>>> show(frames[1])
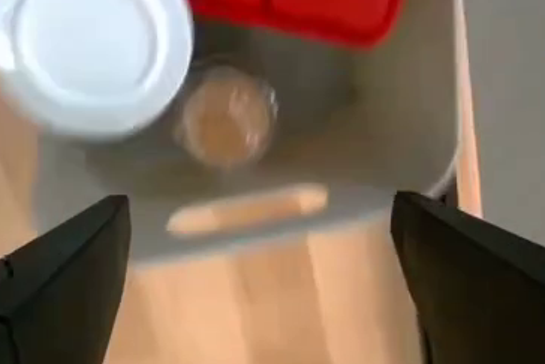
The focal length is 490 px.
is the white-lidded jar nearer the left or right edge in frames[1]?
Left.

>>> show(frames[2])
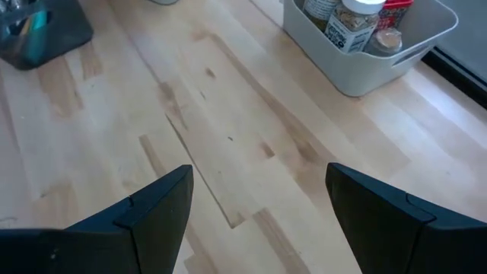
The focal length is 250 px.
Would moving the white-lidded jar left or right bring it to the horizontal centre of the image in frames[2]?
Left.

